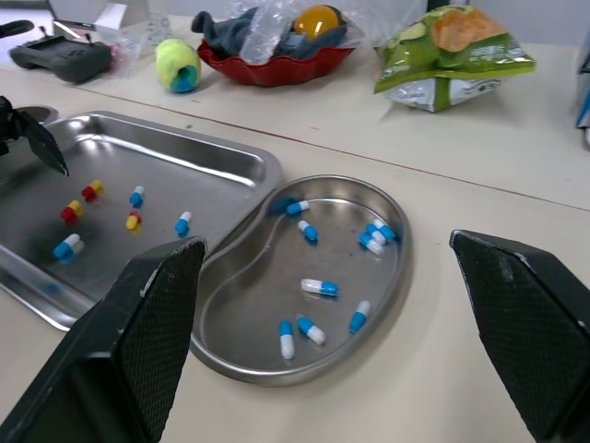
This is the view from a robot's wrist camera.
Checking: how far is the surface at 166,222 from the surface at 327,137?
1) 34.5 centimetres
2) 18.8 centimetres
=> 2) 18.8 centimetres
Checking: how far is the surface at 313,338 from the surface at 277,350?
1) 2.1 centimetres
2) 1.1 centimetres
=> 1) 2.1 centimetres
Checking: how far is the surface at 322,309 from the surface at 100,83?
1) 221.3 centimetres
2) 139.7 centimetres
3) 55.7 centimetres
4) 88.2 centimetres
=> 3) 55.7 centimetres
